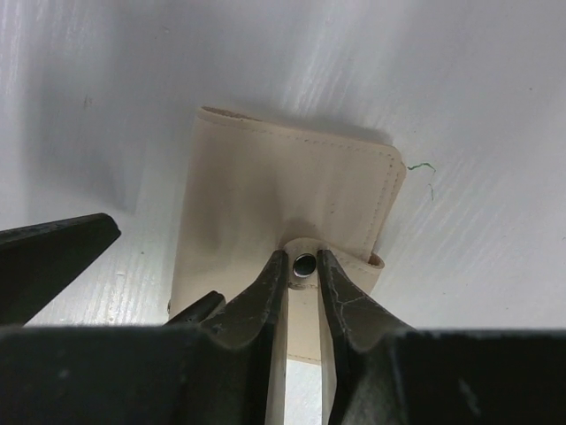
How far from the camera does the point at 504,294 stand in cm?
16.8

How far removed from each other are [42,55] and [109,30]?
0.025m

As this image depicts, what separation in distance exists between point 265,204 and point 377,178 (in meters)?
0.045

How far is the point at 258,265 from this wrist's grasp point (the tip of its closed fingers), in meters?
0.026

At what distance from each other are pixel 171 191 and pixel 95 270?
0.175 ft

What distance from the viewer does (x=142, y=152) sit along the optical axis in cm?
14.6

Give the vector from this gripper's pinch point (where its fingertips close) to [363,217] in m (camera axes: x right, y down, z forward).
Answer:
(0.024, -0.015, 0.004)

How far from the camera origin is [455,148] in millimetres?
140

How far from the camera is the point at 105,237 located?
0.486 ft

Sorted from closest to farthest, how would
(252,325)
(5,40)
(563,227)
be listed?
(252,325) → (5,40) → (563,227)

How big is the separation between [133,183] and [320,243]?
0.078 m

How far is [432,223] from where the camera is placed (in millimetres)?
154

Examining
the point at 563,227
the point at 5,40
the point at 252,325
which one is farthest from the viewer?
the point at 563,227

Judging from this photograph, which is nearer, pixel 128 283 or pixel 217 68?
pixel 217 68

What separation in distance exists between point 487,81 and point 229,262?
122 millimetres

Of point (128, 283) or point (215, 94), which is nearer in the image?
point (215, 94)

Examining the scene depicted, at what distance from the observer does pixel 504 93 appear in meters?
0.130

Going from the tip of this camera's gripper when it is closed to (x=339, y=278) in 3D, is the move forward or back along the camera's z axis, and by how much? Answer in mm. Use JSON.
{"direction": "back", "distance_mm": 40}

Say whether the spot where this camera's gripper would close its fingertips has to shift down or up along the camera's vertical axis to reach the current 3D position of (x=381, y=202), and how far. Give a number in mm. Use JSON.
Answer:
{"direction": "up", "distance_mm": 21}

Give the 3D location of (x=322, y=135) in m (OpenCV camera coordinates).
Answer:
(0.015, -0.028, 0.139)

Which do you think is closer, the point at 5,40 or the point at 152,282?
the point at 5,40

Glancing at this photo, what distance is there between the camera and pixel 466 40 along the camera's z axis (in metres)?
0.124

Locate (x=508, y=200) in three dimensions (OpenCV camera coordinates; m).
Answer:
(0.091, -0.005, 0.148)

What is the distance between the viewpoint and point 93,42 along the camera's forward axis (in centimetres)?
13.0

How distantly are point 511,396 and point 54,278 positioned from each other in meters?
0.144

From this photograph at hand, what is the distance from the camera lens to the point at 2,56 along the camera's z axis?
0.439ft

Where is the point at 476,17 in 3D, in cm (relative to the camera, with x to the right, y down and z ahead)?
(6.3, -6.4, 12.0)
